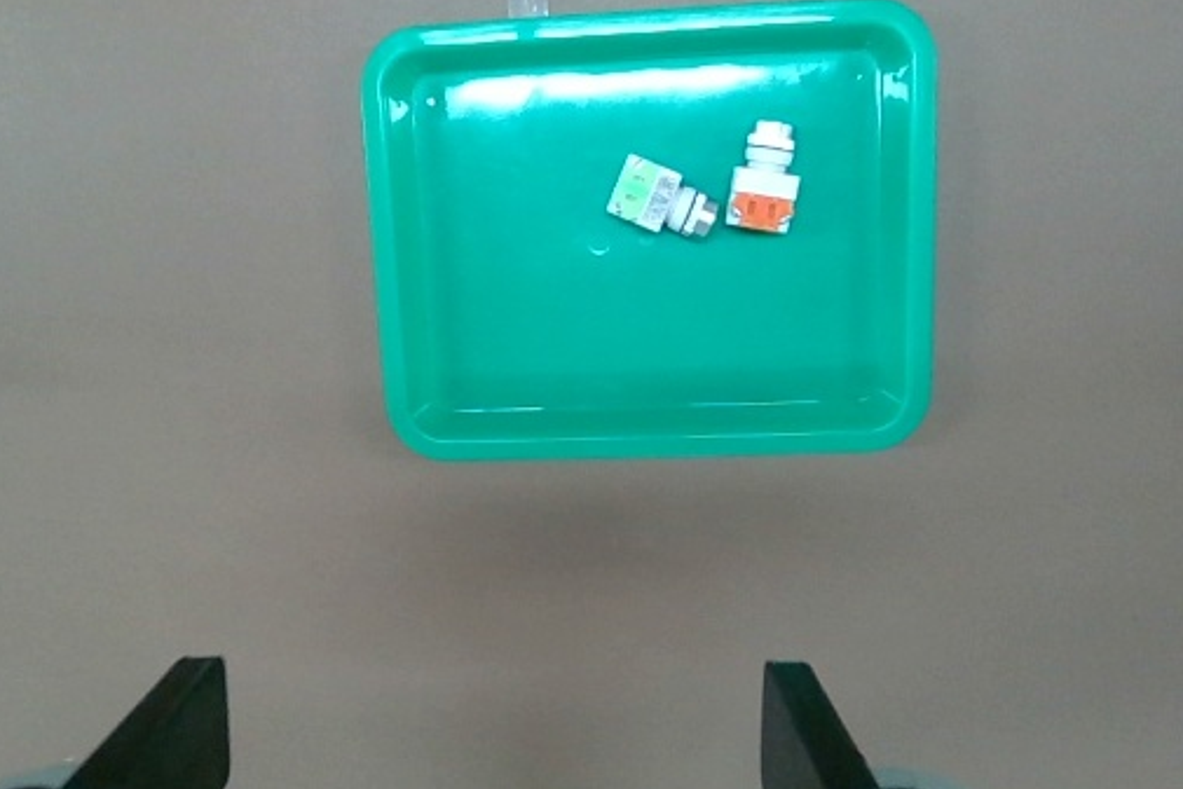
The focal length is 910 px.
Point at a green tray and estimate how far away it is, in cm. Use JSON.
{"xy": [551, 328], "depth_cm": 57.8}
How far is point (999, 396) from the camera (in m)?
0.563
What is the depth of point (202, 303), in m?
0.595
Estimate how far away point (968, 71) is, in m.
0.530
